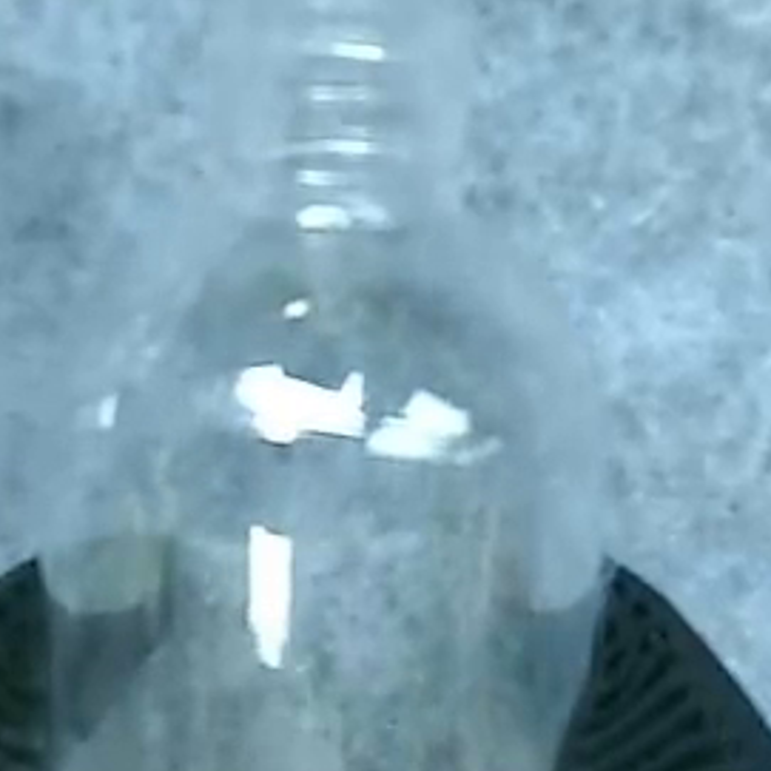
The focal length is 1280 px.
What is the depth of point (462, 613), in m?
0.110
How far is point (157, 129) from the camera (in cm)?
10.6
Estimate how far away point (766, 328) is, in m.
0.111
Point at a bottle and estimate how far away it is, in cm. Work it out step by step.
Location: (325, 576)
Opposite edges: (92, 490), (596, 490)
Size in the image = 596 - 92 = 504 px
True size: about 4.3 cm
Distance = focal length * true size / size in the image = 1280 * 4.3 / 504 = 10.9 cm
